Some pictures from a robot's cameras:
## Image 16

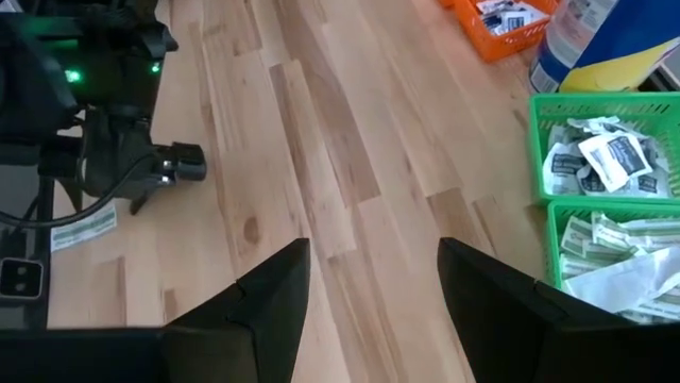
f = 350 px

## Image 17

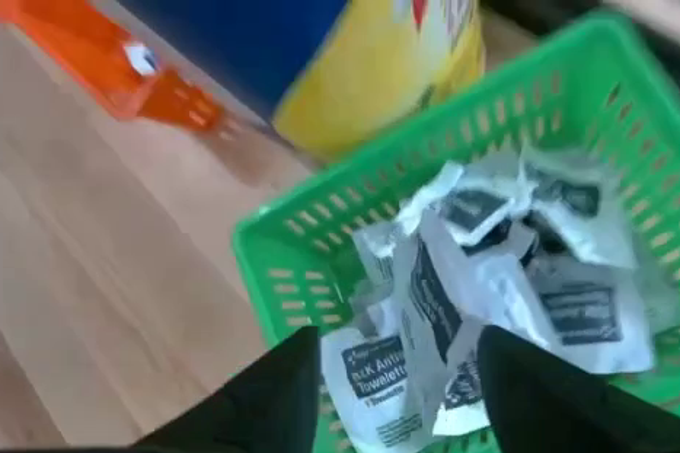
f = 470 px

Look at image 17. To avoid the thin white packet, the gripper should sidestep left.
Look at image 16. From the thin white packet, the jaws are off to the left as seen in the photo.
